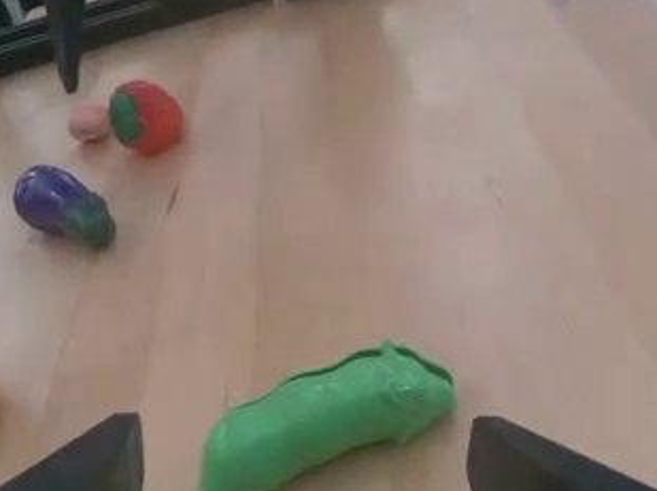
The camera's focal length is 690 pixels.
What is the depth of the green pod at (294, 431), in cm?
23.5
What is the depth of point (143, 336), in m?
0.320
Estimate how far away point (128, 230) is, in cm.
38.9
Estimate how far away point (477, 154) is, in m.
0.348
